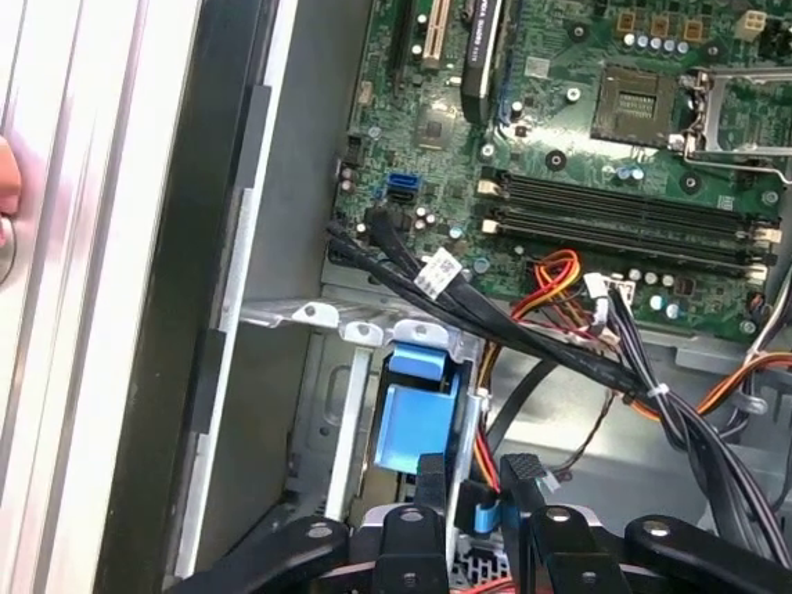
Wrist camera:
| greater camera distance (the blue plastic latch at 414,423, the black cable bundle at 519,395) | the black cable bundle |
